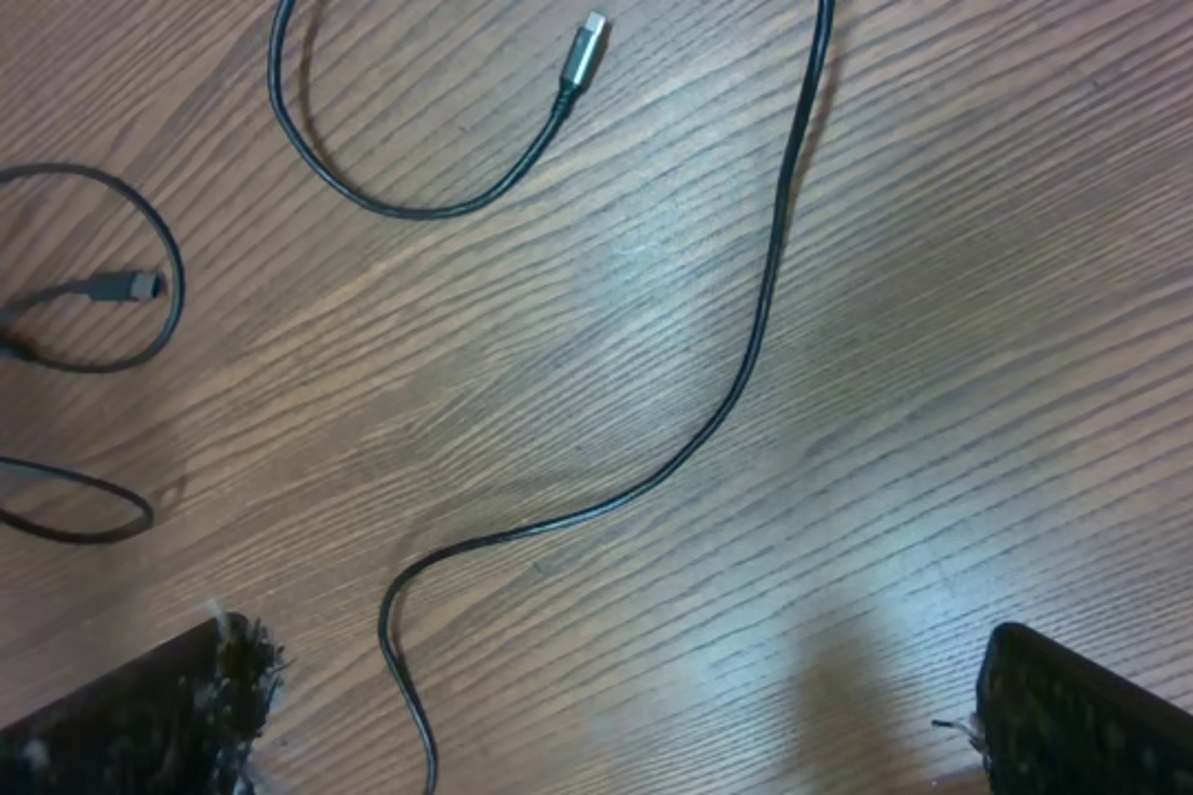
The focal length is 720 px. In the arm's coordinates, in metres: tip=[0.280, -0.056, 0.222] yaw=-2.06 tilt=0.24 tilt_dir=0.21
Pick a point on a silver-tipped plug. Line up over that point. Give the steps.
Silver-tipped plug: pixel (584, 58)
Spot straight below the gripper: (719, 347)
Offset right in the picture ≈ -0.059 m
Offset up in the picture ≈ 0.119 m
Picture right, in the arm's axes = (cos(yaw), sin(yaw)) = (cos(-2.06), sin(-2.06)) = (-0.470, -0.883)
Picture up, in the arm's axes = (-sin(yaw), cos(yaw)) = (0.883, -0.470)
Move = offset right × picture right + offset up × picture up = -0.059 × (-0.470, -0.883) + 0.119 × (0.883, -0.470) = (0.133, -0.004) m
New position = tip + move = (0.280, -0.056) + (0.133, -0.004) = (0.413, -0.060) m
Distance to move = √(0.133² + (-0.004)²) = 0.133 m
Lined up before moving (within 0.02 m)? 0.133 ≥ 0.02, so no
